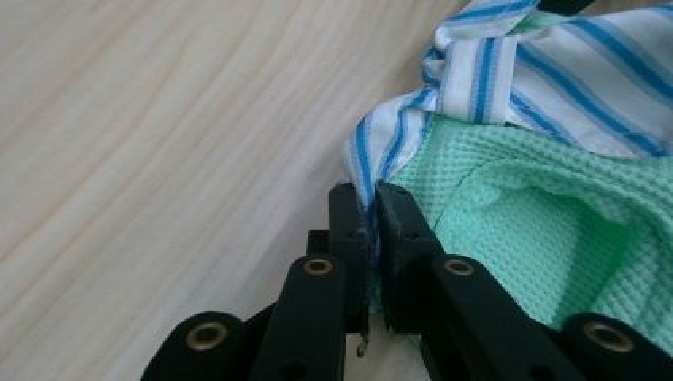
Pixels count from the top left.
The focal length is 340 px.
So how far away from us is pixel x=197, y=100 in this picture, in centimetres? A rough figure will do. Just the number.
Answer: 14
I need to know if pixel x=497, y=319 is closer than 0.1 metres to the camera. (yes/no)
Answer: yes
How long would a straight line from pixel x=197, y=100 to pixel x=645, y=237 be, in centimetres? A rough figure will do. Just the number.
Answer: 15
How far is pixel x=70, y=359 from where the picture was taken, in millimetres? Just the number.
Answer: 107
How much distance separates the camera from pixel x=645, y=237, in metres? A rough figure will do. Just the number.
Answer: 0.08
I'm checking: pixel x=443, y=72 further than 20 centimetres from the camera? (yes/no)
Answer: no
